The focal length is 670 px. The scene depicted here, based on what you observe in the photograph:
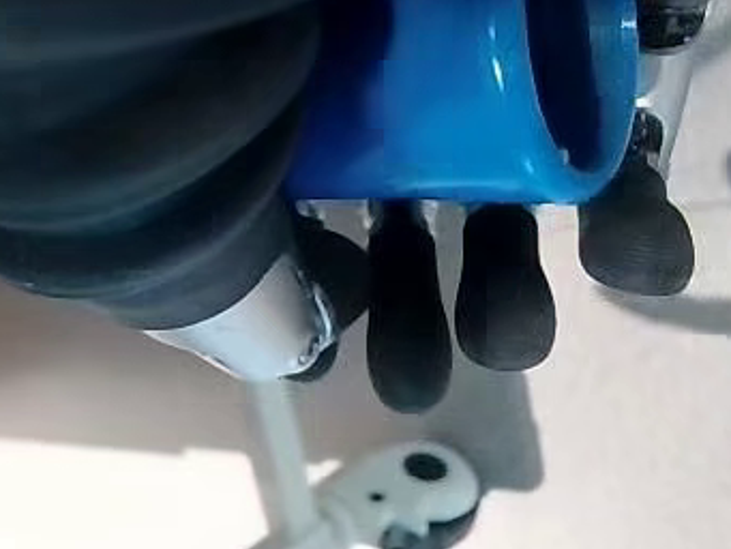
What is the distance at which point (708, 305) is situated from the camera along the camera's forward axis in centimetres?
41.7

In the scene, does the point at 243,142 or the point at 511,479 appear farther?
the point at 511,479

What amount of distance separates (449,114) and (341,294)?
0.050 m

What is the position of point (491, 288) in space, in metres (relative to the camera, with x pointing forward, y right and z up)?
(0.104, 0.020, -0.002)

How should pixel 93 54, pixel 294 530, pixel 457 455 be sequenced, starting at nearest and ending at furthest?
pixel 93 54 → pixel 294 530 → pixel 457 455

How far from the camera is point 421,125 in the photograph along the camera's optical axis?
75mm

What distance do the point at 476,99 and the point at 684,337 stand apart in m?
0.414

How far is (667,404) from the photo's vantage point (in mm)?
444

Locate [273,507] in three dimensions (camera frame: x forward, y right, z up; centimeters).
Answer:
(46.8, -6.4, -16.3)

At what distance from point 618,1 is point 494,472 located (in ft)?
1.647

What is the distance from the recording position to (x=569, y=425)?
48.7 centimetres

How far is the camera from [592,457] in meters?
0.483

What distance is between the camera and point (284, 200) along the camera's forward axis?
88mm

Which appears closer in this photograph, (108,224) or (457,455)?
(108,224)

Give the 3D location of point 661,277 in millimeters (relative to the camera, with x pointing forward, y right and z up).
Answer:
(108, 48, -1)

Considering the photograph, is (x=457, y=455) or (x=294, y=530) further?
(x=457, y=455)

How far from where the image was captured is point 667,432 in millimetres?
448

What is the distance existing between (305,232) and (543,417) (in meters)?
0.436

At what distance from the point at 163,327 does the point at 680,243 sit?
81mm

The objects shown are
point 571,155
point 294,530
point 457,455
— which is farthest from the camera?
point 457,455

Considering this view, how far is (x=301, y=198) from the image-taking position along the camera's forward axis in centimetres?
10.1

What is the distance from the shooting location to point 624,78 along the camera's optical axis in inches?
3.12

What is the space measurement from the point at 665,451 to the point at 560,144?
1.443 feet
